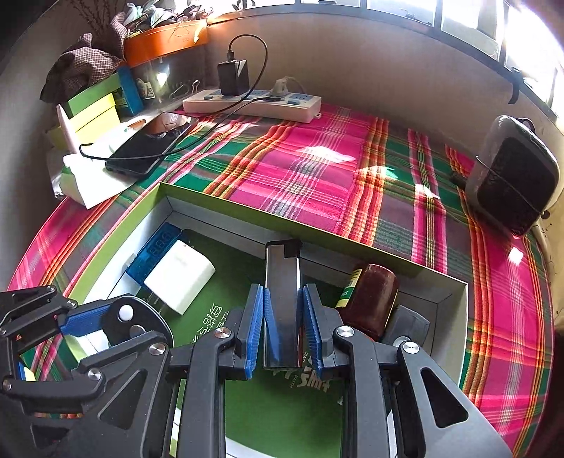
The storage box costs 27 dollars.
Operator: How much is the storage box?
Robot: The storage box costs 27 dollars.
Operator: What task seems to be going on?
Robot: Gripping an item in a box.
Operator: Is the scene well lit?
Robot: Yes, it is well lit, with bright light coming in from the window.
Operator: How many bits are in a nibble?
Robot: Four bits.
Operator: How far is the small bottle seen at <370, 299> from where the picture was taken (cm)?
Robot: 10.2 centimeters.
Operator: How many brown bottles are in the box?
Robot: Just one.
